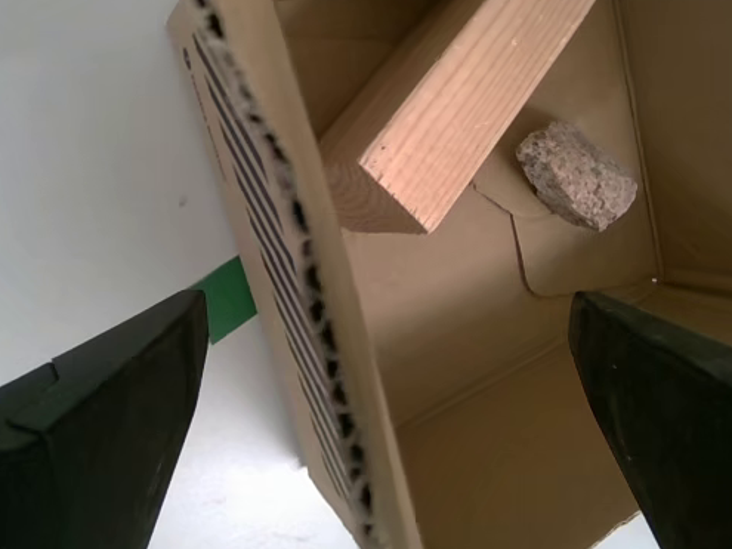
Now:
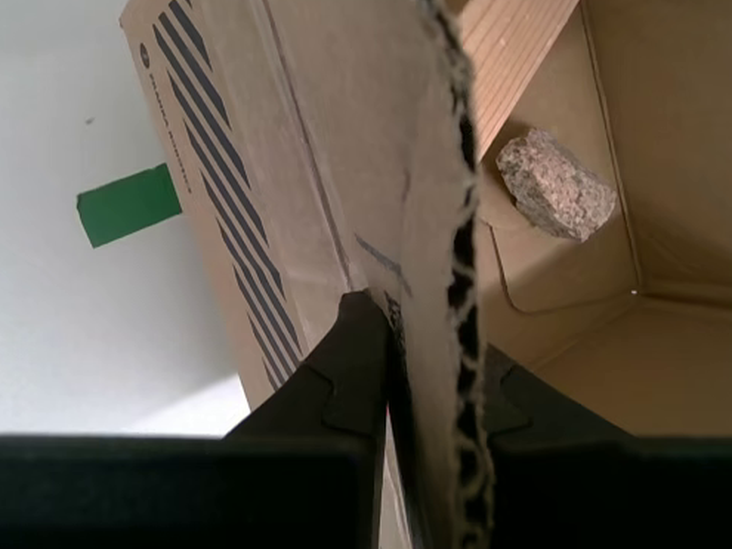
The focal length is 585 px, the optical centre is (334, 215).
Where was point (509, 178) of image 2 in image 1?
[528, 169]
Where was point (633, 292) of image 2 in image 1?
[653, 280]
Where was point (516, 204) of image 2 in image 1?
[537, 194]
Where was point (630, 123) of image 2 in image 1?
[656, 116]
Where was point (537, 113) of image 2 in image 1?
[563, 105]
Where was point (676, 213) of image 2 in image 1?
[698, 205]
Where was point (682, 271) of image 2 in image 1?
[703, 262]
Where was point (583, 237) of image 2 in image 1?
[601, 227]
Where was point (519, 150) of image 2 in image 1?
[538, 143]
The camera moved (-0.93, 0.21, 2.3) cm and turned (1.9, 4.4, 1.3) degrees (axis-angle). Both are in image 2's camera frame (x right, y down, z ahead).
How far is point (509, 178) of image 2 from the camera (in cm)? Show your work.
Match in image 1: (528, 169)
Lens distortion: small
With the camera's turn undone = (528, 169) rotated by (-1.9, -4.4, -1.3) degrees = (478, 185)
Shift in x = 478 − 509 = -31 px
Pixels from centre = 478 − 334 = 144 px
Depth = (focal length × move right − pixels from centre × move ahead) ÷ shift = (585 × (-0.93) − 144 × 2.3) ÷ (-31) = (-544.05 − 331.2) ÷ (-31) = -875.25 ÷ (-31) = 28.2 cm
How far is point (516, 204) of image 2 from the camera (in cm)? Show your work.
Match in image 1: (537, 194)
Lens distortion: small
With the camera's turn undone = (537, 194) rotated by (-1.9, -4.4, -1.3) degrees = (487, 210)
Shift in x = 487 − 516 = -29 px
Pixels from centre = 487 − 334 = 153 px
Depth = (focal length × move right − pixels from centre × move ahead) ÷ shift = (585 × (-0.93) − 153 × 2.3) ÷ (-29) = (-544.05 − 351.9) ÷ (-29) = -895.95 ÷ (-29) = 30.9 cm
